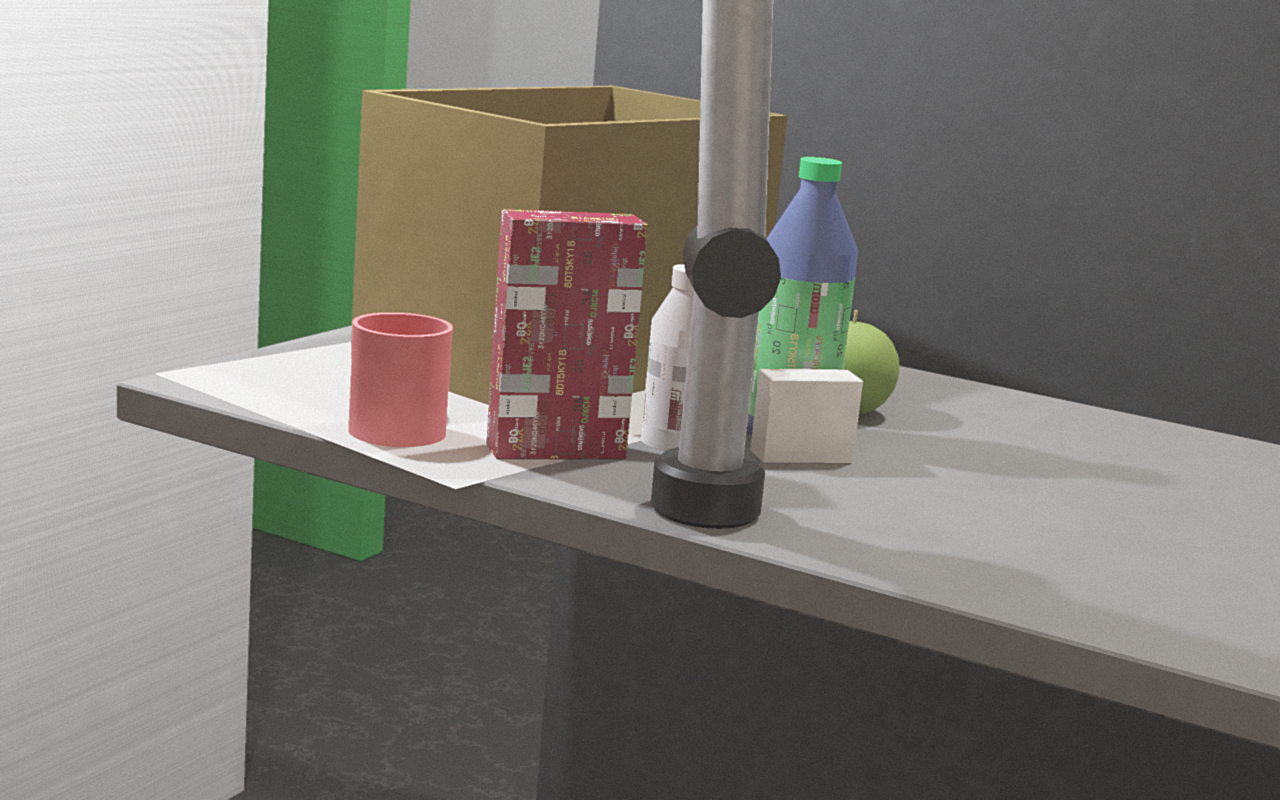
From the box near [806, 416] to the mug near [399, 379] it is 0.29 m.
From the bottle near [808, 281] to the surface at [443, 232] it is 0.29 m.
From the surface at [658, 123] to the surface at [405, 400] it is 0.31 m.
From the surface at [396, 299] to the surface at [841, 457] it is 0.38 m.
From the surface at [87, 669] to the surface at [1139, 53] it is 1.22 m.
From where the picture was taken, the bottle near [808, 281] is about 1.28 m away.
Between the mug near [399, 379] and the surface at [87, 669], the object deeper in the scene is the surface at [87, 669].
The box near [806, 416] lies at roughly 1.26 m from the camera.
